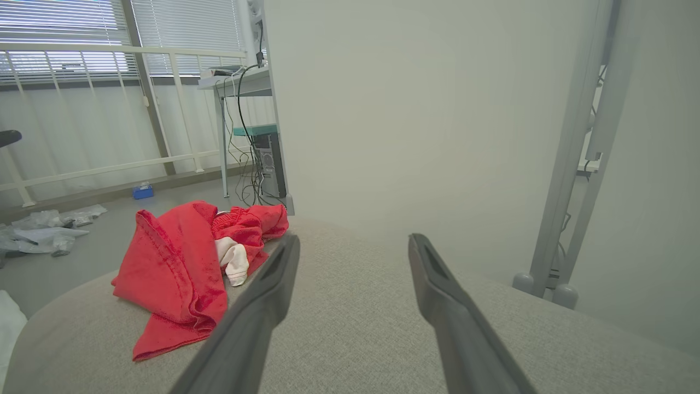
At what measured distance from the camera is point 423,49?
1.872ft

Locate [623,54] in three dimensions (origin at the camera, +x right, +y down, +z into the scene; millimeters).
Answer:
(396, -237, 370)

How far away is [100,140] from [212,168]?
0.745m

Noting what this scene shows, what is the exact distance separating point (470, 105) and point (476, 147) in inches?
3.28

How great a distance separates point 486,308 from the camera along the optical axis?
0.950 feet

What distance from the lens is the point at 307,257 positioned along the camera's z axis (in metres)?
0.404

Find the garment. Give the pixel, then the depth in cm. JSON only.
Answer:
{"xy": [181, 273], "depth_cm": 32.5}

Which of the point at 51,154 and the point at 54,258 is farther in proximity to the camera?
the point at 51,154

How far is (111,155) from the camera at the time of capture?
6.169 feet

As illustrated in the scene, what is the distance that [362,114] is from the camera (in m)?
0.745

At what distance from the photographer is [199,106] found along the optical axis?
6.912 feet

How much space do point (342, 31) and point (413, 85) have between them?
26.9cm

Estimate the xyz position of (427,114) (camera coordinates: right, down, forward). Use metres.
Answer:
(0.174, -0.235, 0.608)

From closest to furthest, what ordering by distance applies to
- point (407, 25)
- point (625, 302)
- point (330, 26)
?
point (625, 302)
point (407, 25)
point (330, 26)

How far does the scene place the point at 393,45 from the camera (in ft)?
2.023

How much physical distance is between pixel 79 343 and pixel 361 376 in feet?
1.001

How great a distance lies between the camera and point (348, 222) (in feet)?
3.078

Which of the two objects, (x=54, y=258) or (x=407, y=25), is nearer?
(x=407, y=25)
